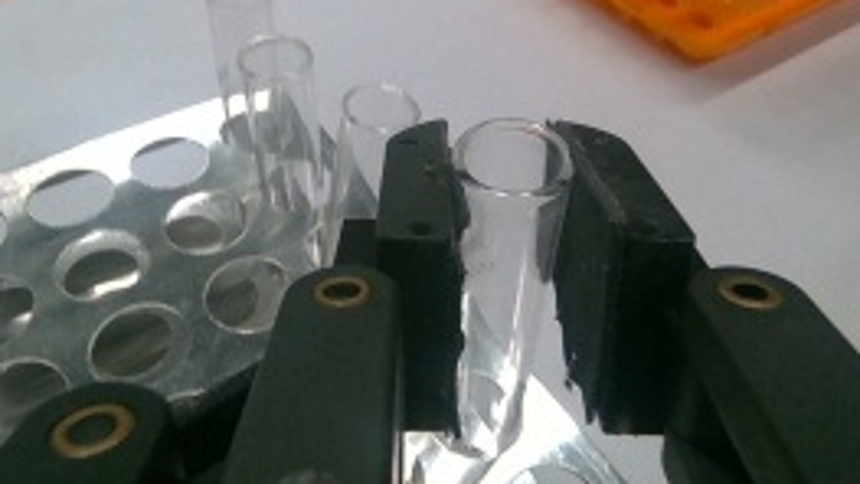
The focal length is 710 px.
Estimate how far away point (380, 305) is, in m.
0.074
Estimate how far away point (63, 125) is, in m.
0.287
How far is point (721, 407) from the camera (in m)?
0.066
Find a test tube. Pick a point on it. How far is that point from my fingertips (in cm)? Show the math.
Where the fingertips would meet: at (490, 186), depth: about 11.2 cm
Test tube: at (276, 57), depth: about 14.8 cm
Ahead = object depth - fingertip depth = 14.8 - 11.2 = 3.6 cm
Right of the fingertips: about -4.1 cm
Down from the fingertips: about -2.6 cm
Total distance = sqrt(ahead^2 + right^2 + down^2) = sqrt(3.6^2 + (-4.1)^2 + (-2.6)^2) = 6.0 cm
